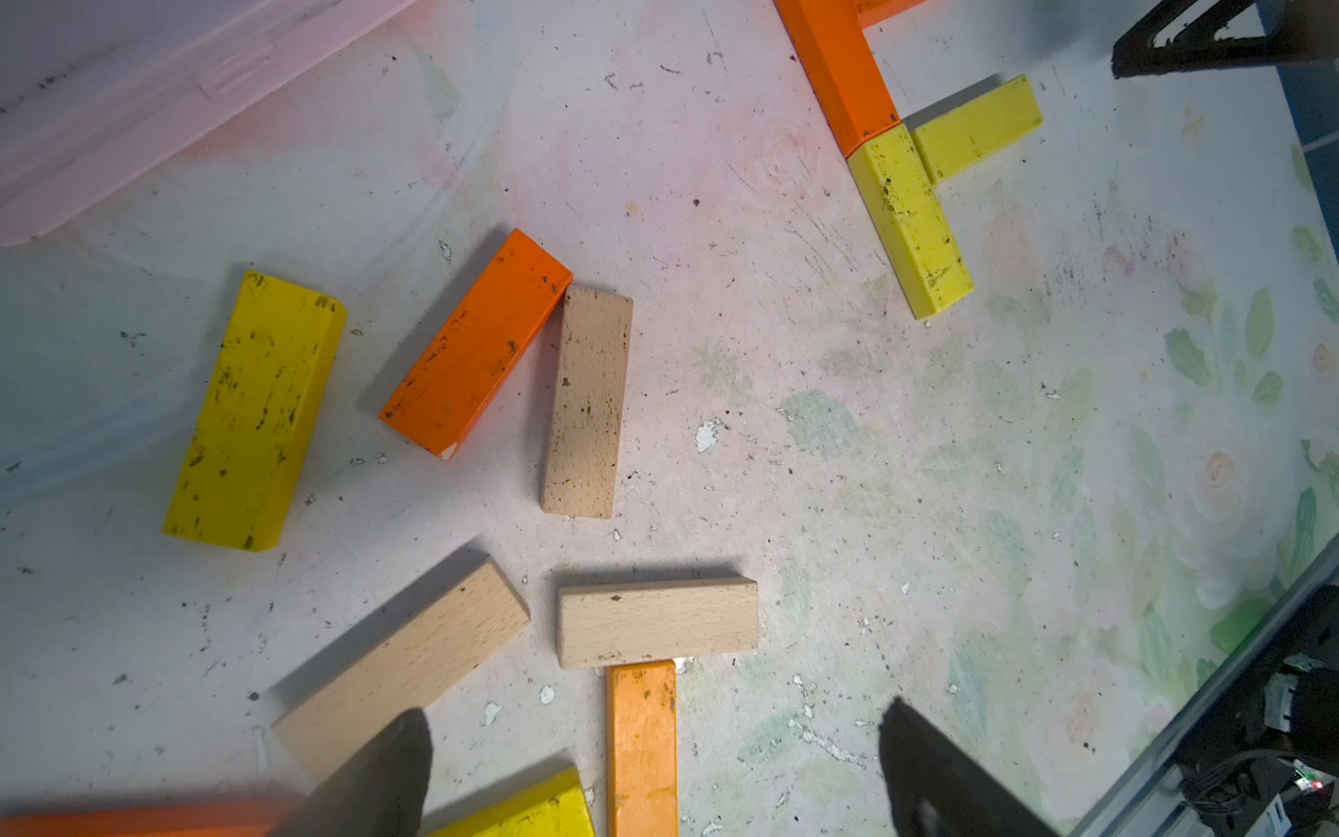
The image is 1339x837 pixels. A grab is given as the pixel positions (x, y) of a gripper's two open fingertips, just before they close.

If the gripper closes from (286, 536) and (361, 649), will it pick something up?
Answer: No

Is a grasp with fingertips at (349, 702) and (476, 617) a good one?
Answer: No

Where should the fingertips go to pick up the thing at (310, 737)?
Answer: [[373, 603], [455, 711]]

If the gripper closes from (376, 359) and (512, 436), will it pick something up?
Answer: Yes

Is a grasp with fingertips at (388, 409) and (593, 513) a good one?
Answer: No

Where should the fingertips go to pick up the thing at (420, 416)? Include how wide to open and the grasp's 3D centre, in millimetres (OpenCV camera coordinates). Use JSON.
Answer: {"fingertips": [[416, 340], [630, 407]], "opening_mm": 90, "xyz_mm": [-53, -28, 198]}

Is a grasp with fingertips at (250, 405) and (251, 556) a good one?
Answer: No

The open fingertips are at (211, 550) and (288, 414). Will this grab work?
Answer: No

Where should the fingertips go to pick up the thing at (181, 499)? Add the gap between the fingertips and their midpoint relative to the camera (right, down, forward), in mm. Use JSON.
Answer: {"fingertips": [[185, 393], [346, 434]], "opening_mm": 52, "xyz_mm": [-142, -12, 173]}

